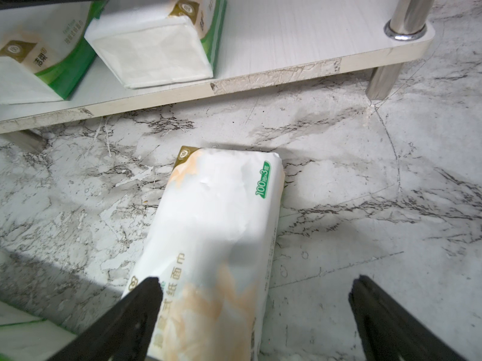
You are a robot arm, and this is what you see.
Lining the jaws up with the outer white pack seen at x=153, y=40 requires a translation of 8 cm left and 11 cm up.
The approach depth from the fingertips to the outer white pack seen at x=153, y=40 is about 12 cm.
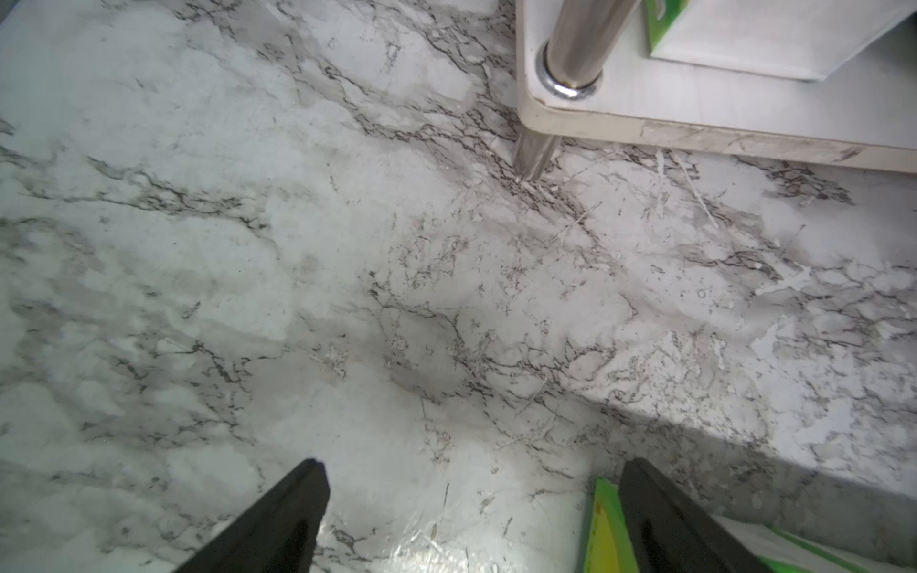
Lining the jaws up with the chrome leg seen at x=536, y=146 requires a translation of 4 cm right and 8 cm up.
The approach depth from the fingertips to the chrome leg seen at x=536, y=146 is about 12 cm.
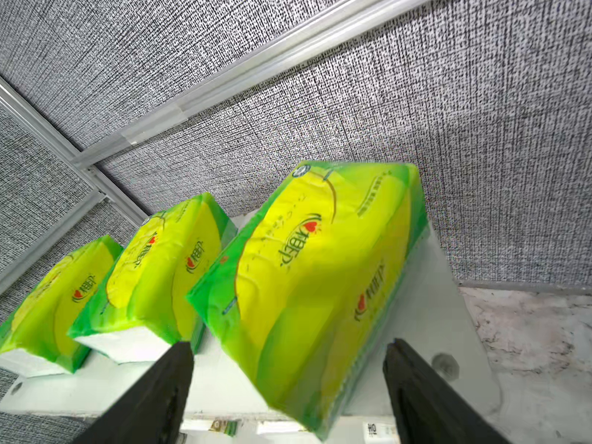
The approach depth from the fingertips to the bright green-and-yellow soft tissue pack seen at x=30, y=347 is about 9 cm.
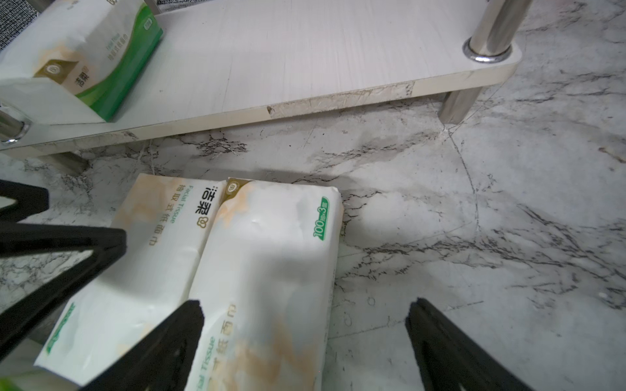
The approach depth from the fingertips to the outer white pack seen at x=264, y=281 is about 3 cm.
